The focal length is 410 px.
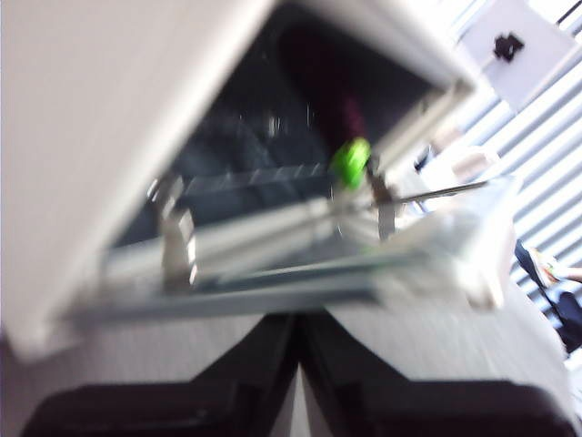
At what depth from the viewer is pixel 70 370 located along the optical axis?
0.661 ft

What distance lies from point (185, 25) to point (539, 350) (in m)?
0.761

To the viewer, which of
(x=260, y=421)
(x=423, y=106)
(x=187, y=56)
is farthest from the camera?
(x=423, y=106)

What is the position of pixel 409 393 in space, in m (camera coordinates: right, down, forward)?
(0.015, 0.023, 0.055)

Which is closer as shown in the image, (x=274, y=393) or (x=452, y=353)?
(x=274, y=393)

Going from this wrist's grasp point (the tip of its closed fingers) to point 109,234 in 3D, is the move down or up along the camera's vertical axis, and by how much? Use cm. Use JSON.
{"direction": "up", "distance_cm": 2.5}

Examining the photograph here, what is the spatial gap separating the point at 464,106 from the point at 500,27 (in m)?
1.016

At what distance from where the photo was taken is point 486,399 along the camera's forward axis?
5.4 centimetres

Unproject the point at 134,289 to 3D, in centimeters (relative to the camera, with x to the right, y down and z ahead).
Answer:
(-6.7, 2.9, 16.9)

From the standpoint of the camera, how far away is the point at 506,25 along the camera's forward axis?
1.141 m

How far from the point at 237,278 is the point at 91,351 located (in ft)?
0.413

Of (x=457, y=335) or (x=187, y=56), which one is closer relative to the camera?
(x=187, y=56)

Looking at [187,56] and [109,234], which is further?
[109,234]

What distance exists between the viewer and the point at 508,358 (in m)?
0.572

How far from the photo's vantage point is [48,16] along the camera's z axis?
0.116 meters

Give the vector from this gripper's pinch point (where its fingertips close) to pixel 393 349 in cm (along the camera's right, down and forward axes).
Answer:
(9.0, 9.5, 27.2)

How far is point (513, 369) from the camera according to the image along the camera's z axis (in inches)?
21.83

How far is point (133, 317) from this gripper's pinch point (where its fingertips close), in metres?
0.068

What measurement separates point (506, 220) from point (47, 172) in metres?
0.183

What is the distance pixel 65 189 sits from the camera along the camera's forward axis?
130 mm

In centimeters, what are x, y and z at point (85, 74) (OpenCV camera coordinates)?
(-5.9, -4.0, 11.5)

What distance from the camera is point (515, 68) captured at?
3.704ft

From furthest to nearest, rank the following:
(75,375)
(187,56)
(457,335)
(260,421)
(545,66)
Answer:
(545,66), (457,335), (75,375), (187,56), (260,421)

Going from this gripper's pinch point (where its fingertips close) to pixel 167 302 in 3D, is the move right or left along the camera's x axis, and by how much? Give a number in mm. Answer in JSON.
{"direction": "left", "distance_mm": 46}

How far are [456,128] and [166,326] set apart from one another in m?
0.293

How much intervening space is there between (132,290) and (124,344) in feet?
0.251

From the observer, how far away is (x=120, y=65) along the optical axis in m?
0.109
